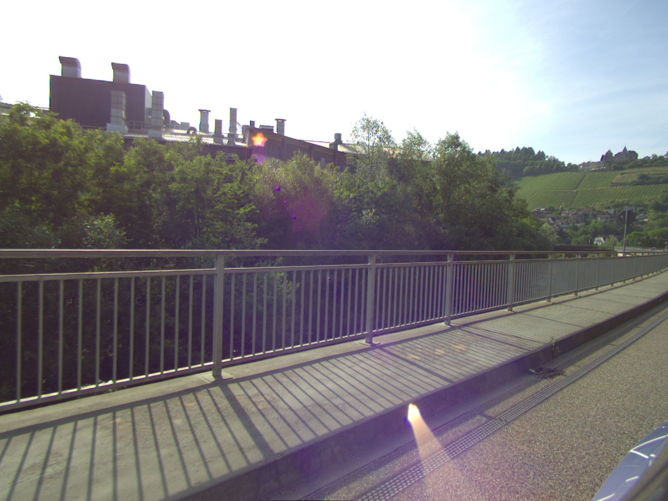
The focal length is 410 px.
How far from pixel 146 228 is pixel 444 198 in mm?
30300

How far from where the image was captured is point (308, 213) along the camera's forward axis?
27724 millimetres

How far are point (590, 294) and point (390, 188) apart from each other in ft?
81.1

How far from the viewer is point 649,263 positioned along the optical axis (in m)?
20.9

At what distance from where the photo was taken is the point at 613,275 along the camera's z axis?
587 inches

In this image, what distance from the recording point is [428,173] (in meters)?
42.6

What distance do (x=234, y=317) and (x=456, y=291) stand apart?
1338 cm

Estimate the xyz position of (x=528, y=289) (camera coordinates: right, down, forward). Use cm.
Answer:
(419, 80, 921)

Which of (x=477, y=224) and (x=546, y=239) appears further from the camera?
(x=546, y=239)

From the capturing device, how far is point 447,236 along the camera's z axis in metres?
37.4

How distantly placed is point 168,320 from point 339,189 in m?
23.5

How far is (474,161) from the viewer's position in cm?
4297

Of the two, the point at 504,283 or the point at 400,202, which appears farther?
the point at 400,202

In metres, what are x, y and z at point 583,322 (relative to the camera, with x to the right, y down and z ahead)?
(4.42, 1.24, 7.64)

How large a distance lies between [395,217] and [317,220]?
10.3 m

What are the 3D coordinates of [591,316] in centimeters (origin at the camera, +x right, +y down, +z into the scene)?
(493, 122, 827)

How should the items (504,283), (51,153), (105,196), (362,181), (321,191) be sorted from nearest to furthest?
1. (504,283)
2. (51,153)
3. (105,196)
4. (321,191)
5. (362,181)

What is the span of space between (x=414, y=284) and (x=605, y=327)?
4223 millimetres

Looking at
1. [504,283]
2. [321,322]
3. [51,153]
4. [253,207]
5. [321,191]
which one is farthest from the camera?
[321,191]

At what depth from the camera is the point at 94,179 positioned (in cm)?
2122

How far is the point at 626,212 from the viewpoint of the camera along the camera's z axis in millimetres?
18383

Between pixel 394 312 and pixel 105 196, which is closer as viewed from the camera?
pixel 105 196

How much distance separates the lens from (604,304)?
32.9 feet
